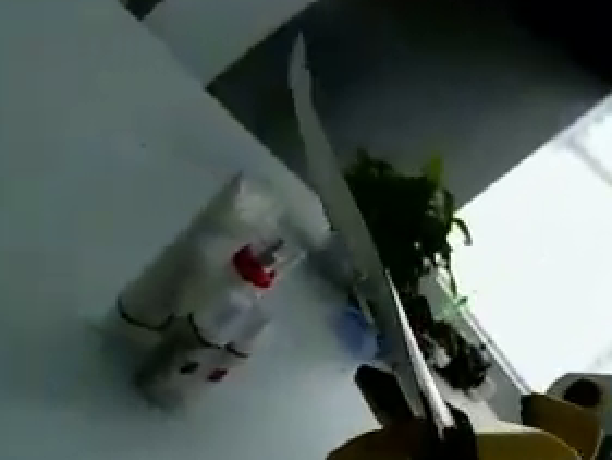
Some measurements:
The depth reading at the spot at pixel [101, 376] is 32 cm.
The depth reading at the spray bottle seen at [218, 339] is 33 cm.
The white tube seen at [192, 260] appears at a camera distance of 33 cm.
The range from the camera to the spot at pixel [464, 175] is 259 cm.
